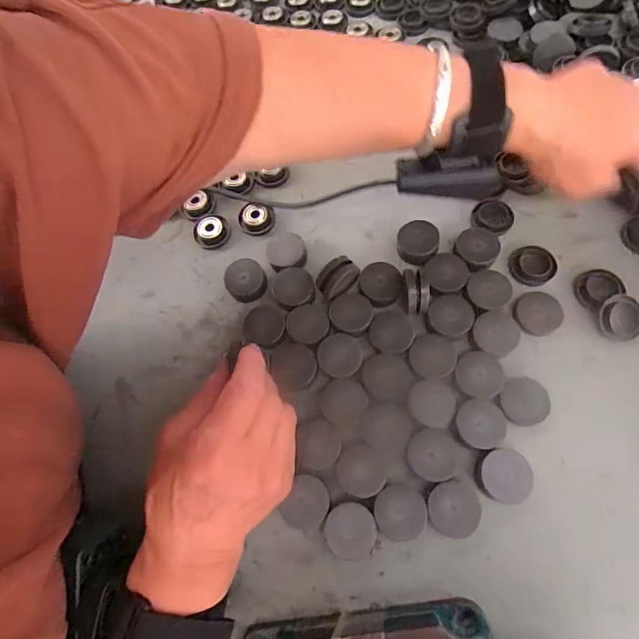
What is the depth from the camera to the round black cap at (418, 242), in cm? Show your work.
Edge pixels: (418, 220), (418, 265)
True span parallel to the image plane ≈ 3.7 cm
Apparent span = 265 − 220 = 45 px
Focal length ≈ 410 px
Depth = focal length × true span ÷ apparent span = 410 × 3.7 ÷ 45 = 33.7 cm
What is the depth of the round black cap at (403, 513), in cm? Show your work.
Edge pixels: (400, 484), (400, 541)
True span parallel to the image plane ≈ 3.7 cm
Apparent span = 541 − 484 = 57 px
Depth = focal length × true span ÷ apparent span = 410 × 3.7 ÷ 57 = 26.6 cm
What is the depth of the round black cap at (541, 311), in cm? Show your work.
Edge pixels: (512, 313), (563, 313)
True span parallel to the image plane ≈ 3.8 cm
Apparent span = 563 − 512 = 51 px
Depth = focal length × true span ÷ apparent span = 410 × 3.8 ÷ 51 = 30.5 cm
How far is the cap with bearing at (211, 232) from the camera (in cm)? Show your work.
Edge pixels: (193, 233), (231, 233)
True span parallel to the image plane ≈ 3.4 cm
Apparent span = 231 − 193 = 38 px
Depth = focal length × true span ÷ apparent span = 410 × 3.4 ÷ 38 = 36.7 cm
